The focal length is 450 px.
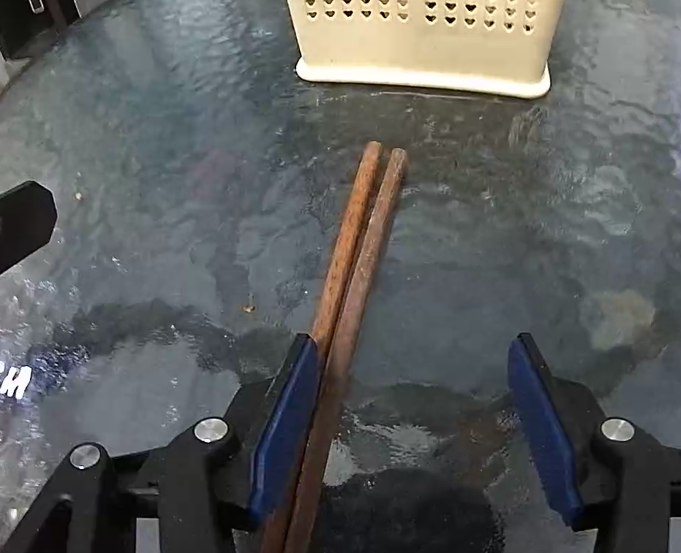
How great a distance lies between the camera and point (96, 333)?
0.158 m

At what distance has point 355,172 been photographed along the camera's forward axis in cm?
18.2

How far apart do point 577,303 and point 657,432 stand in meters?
0.053

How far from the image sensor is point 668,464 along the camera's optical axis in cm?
6.0

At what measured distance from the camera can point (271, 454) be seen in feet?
0.268

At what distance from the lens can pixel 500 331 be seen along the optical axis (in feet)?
0.448

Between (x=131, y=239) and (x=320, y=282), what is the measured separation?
0.294 ft

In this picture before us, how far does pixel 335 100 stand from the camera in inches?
8.30

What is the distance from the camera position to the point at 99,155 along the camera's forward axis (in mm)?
218

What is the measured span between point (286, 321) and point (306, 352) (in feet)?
0.119

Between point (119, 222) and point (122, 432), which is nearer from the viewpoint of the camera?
point (122, 432)

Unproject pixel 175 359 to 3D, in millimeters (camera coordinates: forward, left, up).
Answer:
(148, 58, -30)

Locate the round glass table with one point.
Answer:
(668, 194)

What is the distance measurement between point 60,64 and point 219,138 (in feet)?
0.796

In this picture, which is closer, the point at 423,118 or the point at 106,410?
the point at 106,410

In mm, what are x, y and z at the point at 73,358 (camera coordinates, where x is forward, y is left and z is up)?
(153, 106, -34)

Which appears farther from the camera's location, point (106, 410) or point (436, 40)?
point (436, 40)

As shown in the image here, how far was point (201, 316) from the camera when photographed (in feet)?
0.511
